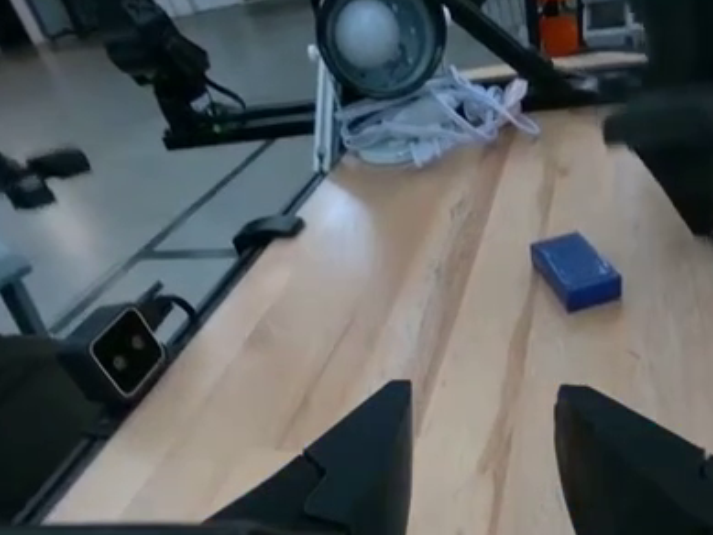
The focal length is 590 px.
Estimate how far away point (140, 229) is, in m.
2.768
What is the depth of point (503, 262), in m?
0.411
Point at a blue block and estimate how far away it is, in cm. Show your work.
Pixel: (578, 272)
Opposite edges: (552, 288), (598, 254)
Size in pixels = √((598 - 552)² + (288 - 254)²) = 57 px
Real size ≈ 3.7 cm
Depth = focal length · real size / size in pixels = 590 · 3.7 / 57 = 38.3 cm
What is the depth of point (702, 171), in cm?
33.3
